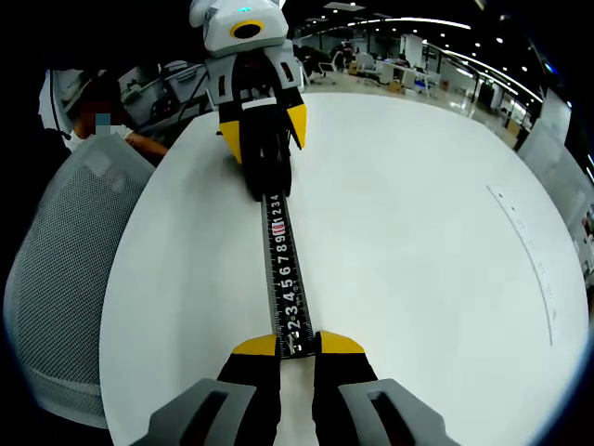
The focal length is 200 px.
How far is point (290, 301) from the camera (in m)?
0.13
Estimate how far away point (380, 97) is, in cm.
45.1
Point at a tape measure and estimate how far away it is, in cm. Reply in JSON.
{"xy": [290, 313], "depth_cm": 12.4}
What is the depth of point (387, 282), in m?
0.14
